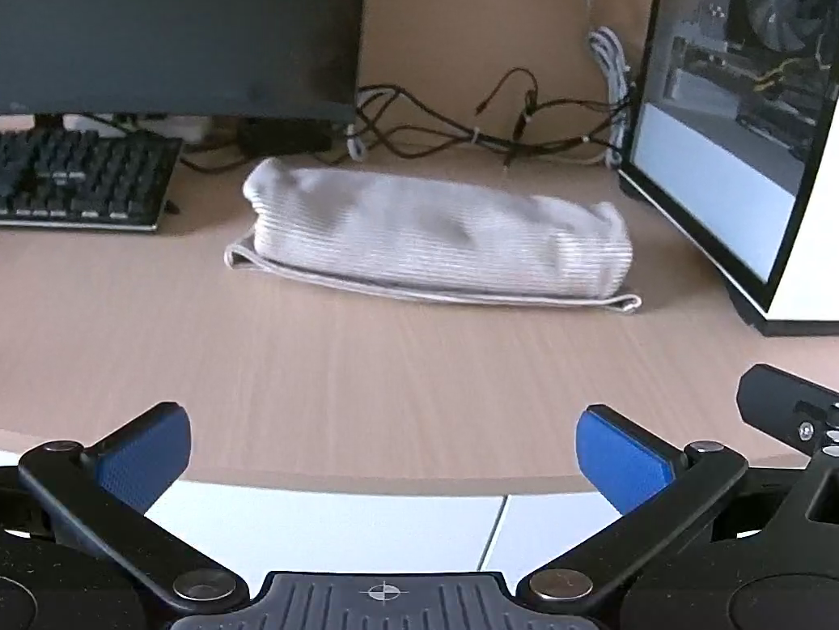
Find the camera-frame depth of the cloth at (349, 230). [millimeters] 441 mm
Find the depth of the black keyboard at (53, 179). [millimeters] 510 mm
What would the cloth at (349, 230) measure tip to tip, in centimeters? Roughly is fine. 28 cm
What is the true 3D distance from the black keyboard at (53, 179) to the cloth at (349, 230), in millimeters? 295 mm
